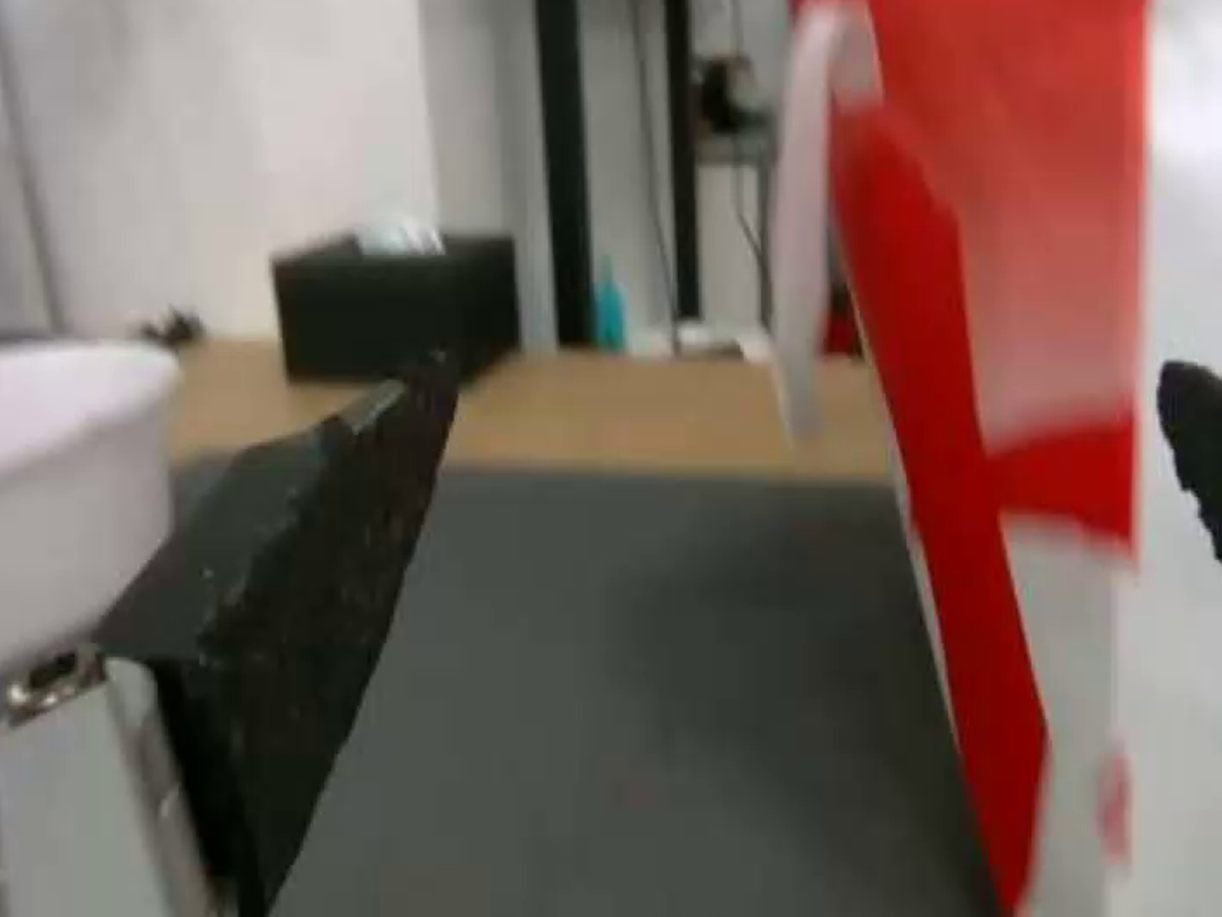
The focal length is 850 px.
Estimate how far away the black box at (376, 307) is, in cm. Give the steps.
Physical span ≈ 22.6 cm
Edges: (278, 307), (517, 307)
Apparent span = 517 − 278 = 239 px
Distance from the camera = focal length × physical span ÷ apparent span = 850 × 22.6 ÷ 239 = 80.4 cm
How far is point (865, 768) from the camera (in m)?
0.371
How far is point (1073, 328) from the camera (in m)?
0.233
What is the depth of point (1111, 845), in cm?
24.3
